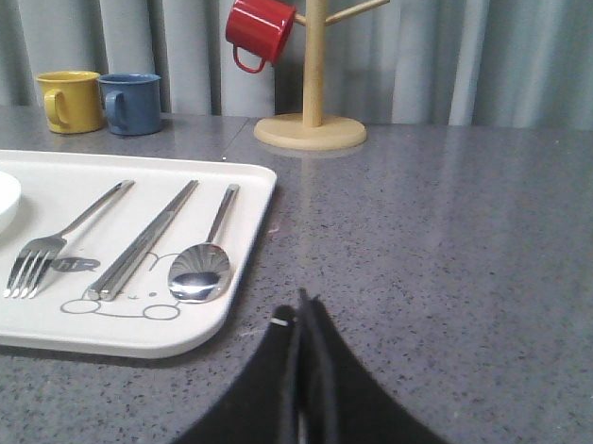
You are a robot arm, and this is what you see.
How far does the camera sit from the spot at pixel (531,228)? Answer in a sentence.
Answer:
I'd say 37.7cm.
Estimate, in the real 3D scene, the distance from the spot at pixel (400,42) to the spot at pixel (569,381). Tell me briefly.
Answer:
52.4cm
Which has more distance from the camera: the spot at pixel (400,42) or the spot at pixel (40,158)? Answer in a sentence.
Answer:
It's the spot at pixel (400,42).
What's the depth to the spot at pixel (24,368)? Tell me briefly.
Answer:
22.3cm from the camera.
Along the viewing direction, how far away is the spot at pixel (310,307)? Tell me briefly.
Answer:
Depth: 11.1cm.
